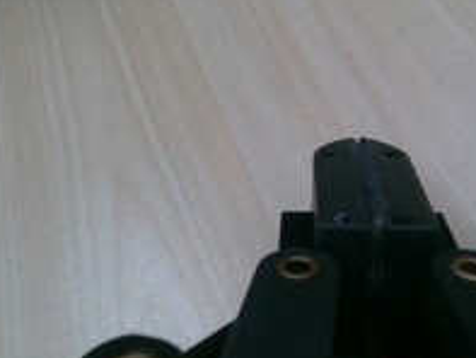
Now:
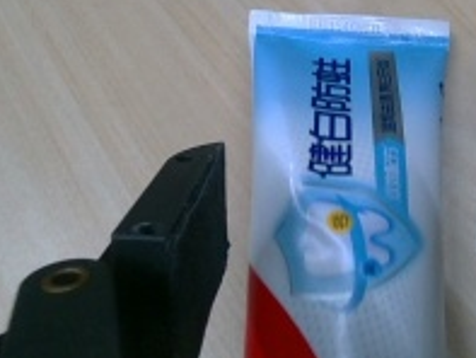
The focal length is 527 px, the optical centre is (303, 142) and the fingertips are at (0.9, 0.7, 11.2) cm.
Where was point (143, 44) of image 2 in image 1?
[455, 75]
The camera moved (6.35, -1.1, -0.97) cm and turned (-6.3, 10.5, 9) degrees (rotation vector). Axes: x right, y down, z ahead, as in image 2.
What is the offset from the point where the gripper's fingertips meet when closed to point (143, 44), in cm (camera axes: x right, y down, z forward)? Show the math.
Match in image 1: (455, 75)
Lens distortion: small
Without the rotation = (455, 75) rotated by (6.3, -10.5, -9) degrees = (340, 3)
Shift in x = 340 - 143 = 197 px
Pixels from centre = 340 - 303 = 37 px
Depth = (focal length * move right - pixels from centre * move ahead) / shift = (527 * 6.35 - 37 * (-0.97)) / 197 = (3346.45 - (-35.89)) / 197 = 3382.34 / 197 = 17.2 cm
Right of the camera = (x - centre x) * depth / focal length = (143 - 303) * 17.2 / 527 = -5.2 cm
Down from the camera = (y - centre y) * depth / focal length = (44 - 142) * 17.2 / 527 = -3.2 cm
Offset = (right, down, depth) - fingertips = (-5.2, -3.2, 17.2) - (0.9, 0.7, 11.2) = (-6.1, -3.9, 6.0) cm
Between the fingers? no
